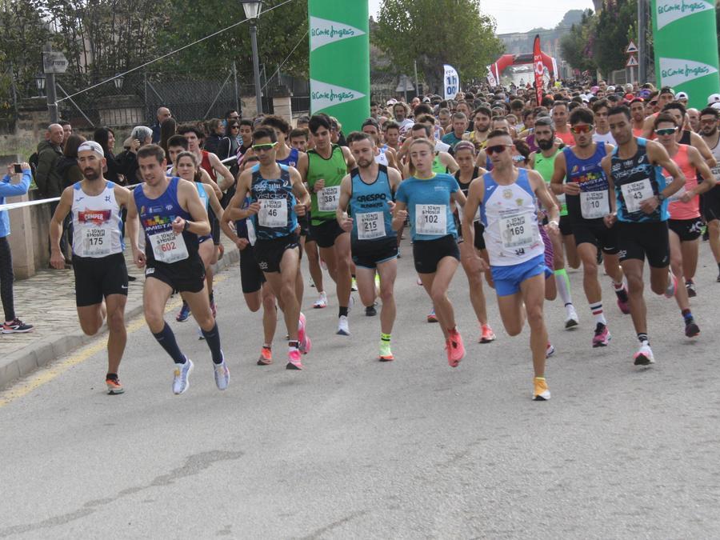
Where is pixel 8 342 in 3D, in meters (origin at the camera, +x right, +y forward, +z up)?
(-3.12, 10.26, -0.65)

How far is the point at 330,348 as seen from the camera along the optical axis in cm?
989

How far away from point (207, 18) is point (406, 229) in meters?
21.2

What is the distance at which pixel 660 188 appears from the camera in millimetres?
9032

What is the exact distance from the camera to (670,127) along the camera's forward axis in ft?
33.1

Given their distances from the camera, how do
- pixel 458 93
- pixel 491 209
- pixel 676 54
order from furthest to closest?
pixel 458 93 > pixel 676 54 > pixel 491 209

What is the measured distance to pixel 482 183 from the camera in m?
8.21

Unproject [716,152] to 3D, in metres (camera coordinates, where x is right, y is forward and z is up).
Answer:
(3.77, 12.31, 1.24)

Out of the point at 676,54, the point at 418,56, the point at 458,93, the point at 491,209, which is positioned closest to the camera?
the point at 491,209

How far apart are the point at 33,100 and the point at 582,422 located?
24.0 metres

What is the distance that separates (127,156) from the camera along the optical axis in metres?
14.9

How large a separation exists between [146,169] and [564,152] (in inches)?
139

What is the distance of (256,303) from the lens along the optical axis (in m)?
9.77

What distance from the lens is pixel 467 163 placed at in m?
9.94

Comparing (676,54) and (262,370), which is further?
(676,54)

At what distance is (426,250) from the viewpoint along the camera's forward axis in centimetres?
917

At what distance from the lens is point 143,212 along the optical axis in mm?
8396

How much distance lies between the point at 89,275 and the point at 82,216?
1.45 ft

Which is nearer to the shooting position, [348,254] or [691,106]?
[348,254]

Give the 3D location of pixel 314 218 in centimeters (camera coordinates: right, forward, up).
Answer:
(-44, 1106, 50)

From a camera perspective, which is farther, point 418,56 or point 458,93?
point 418,56

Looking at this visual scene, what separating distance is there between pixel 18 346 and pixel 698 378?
18.7ft

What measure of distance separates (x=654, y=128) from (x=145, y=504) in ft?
24.3
